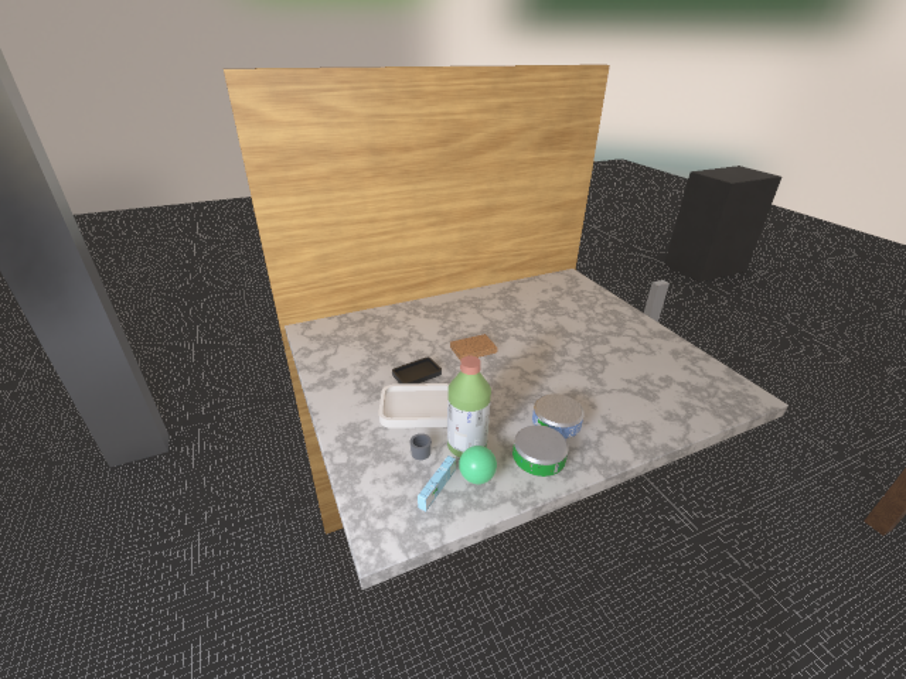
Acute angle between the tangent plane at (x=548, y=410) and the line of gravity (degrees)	89
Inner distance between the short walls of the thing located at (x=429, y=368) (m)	0.080
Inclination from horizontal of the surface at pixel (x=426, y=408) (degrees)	0
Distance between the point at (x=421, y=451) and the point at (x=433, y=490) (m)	0.080
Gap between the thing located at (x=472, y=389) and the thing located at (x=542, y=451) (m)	0.043
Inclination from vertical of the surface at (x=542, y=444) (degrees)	90
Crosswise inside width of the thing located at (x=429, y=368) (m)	0.048
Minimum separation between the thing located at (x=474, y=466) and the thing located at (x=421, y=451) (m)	0.057
